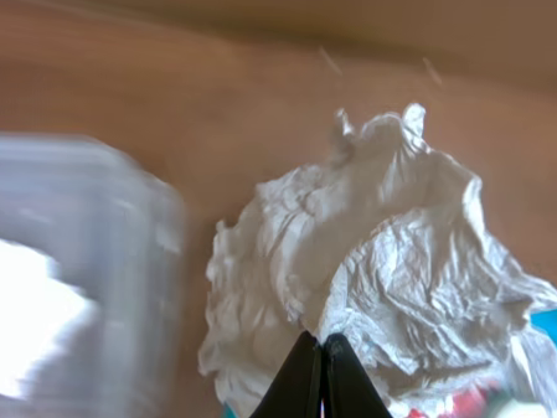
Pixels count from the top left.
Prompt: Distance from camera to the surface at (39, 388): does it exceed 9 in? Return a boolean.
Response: True

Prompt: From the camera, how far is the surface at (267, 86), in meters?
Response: 0.371 m

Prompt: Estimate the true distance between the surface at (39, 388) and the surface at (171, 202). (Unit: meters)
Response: 0.175 m

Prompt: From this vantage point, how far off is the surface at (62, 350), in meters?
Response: 0.337 m

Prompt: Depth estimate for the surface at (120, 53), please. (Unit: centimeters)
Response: 38.1 cm

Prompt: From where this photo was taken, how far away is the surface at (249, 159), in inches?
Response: 14.2 in

